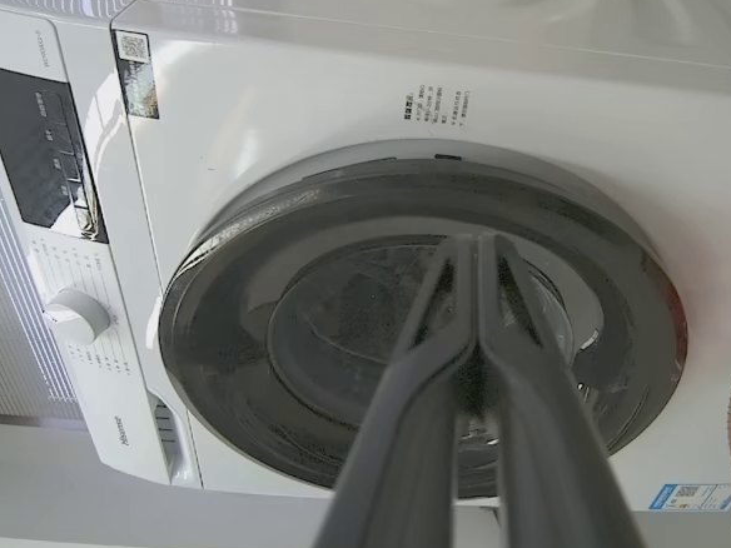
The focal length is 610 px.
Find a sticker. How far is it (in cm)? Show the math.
Location: (433, 105)
Opposite edges: (403, 102), (468, 107)
Span in pixels = √((468 − 403)² + (107 − 102)²) = 65 px
Actual span ≈ 4.9 cm
Distance from the camera = focal length × actual span ÷ span in pixels = 610 × 4.9 ÷ 65 = 46.0 cm
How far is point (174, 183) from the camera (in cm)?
50.4
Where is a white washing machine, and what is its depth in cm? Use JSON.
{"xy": [293, 86], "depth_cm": 45.8}
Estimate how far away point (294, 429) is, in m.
0.66
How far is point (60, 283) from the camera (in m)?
0.58
